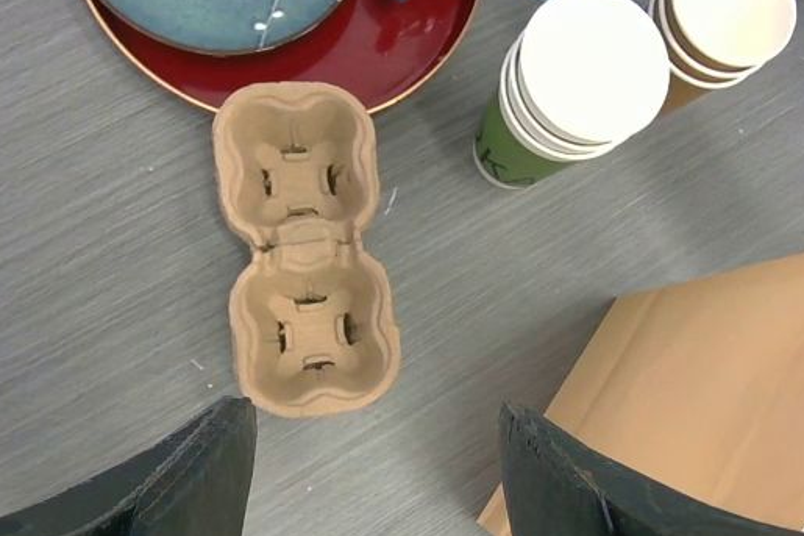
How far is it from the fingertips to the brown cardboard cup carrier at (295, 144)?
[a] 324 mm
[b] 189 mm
[a] 324 mm
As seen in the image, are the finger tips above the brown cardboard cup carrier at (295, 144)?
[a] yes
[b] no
[b] no
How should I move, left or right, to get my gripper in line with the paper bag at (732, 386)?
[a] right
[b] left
[a] right
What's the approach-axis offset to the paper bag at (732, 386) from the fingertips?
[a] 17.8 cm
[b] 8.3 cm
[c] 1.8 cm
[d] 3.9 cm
[b] 8.3 cm
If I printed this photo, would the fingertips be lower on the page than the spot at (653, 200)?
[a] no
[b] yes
[b] yes
